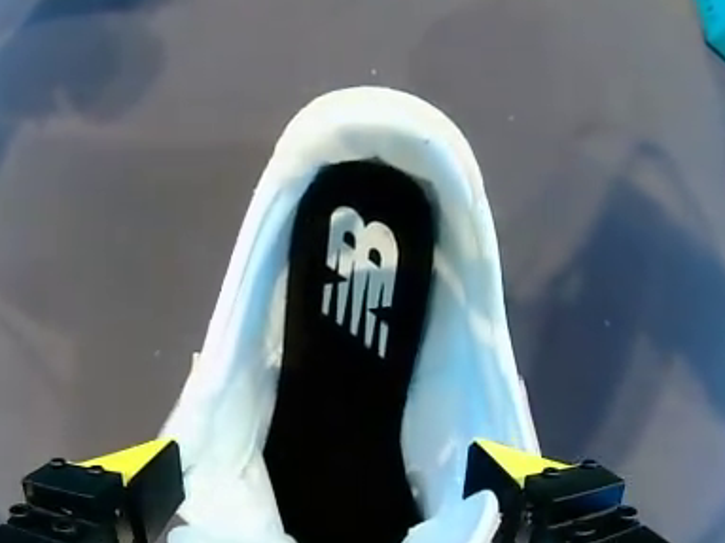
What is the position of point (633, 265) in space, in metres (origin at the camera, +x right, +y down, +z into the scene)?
(0.172, -0.007, 0.211)

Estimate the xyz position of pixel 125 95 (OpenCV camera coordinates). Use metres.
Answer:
(-0.143, -0.113, 0.198)

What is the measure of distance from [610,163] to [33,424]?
16.79 inches

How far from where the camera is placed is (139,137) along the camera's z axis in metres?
0.20

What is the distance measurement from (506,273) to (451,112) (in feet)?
0.30

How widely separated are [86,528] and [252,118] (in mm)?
202

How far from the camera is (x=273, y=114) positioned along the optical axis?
0.663 feet

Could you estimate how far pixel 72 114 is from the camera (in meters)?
0.20

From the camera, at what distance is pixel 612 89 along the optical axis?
0.691 ft

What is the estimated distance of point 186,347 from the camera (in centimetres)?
20.0

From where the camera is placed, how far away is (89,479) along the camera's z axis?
0.207ft

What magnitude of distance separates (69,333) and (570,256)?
0.31 m

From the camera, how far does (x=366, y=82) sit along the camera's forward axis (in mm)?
204

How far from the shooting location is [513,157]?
8.16 inches

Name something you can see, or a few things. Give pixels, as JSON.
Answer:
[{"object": "black insole", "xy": [349, 383]}, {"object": "shoe", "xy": [468, 347]}]
